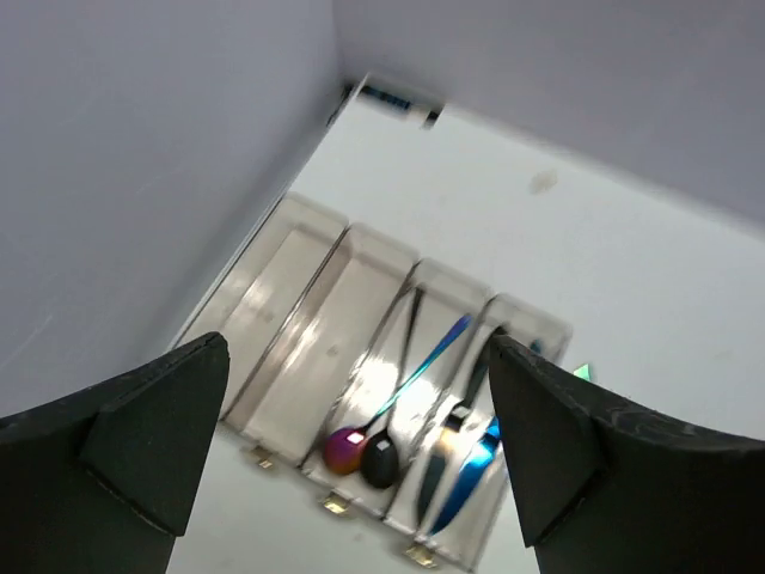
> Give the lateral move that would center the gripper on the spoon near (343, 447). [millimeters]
23mm to the left
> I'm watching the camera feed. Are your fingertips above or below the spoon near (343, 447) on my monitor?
above
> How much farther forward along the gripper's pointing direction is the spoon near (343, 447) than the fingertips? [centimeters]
8.0cm
